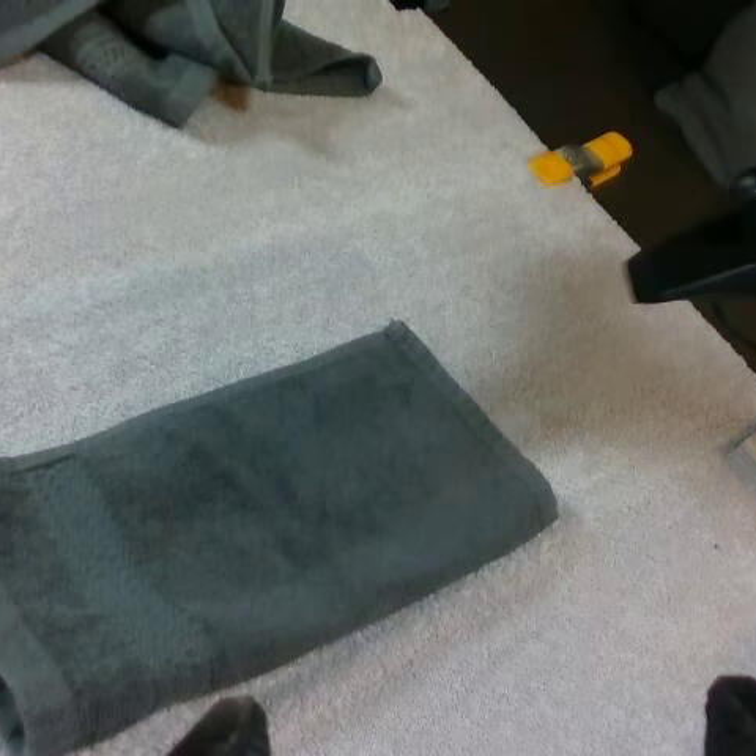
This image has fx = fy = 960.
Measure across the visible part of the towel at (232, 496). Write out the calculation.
Actual span ≈ 12.8 cm
Endpoints: (196, 399), (293, 657)
Apparent span = √((293 - 196)² + (657 - 399)²) = 276 px
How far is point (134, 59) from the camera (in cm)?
55.4
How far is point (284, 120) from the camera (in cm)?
59.5
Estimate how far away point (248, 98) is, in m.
0.598
